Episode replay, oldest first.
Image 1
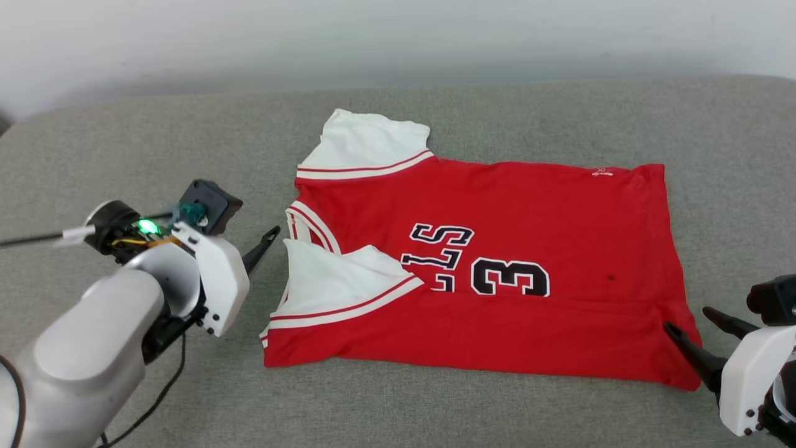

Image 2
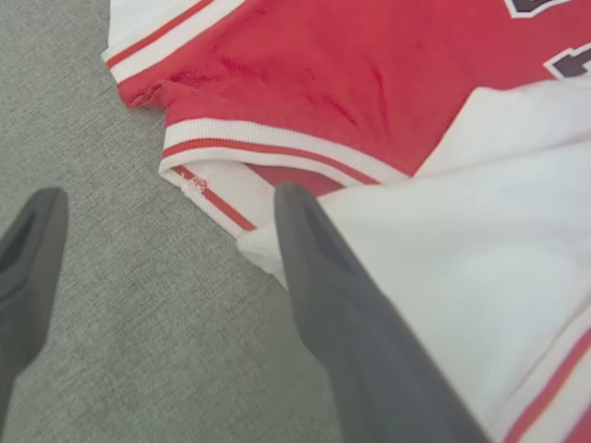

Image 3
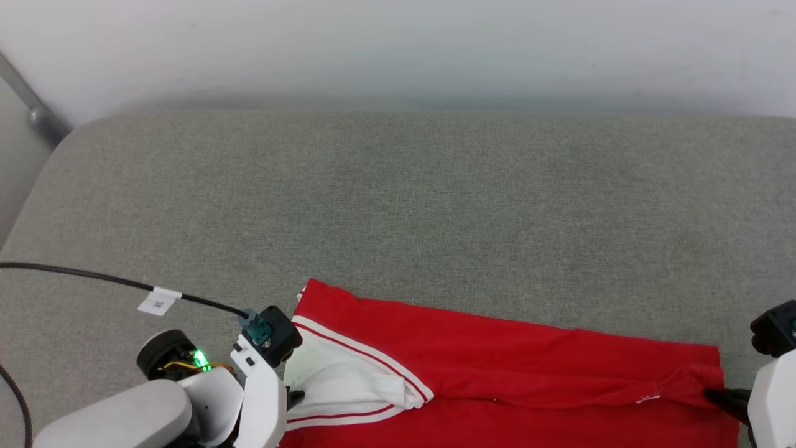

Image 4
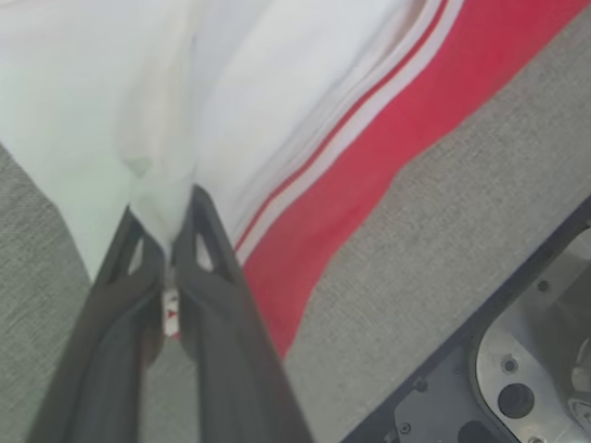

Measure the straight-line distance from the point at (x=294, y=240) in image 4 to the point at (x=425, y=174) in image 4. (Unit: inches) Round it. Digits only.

2

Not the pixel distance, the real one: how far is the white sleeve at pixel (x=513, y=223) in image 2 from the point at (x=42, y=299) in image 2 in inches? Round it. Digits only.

6

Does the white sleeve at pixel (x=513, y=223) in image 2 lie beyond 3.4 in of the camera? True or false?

True.

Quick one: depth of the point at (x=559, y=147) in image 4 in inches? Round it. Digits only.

8

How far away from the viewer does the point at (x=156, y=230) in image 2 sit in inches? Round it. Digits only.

8

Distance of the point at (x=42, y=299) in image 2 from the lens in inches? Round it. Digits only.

3

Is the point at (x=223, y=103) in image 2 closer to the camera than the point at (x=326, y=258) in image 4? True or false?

False.

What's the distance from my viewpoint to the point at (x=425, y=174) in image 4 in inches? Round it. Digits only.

7

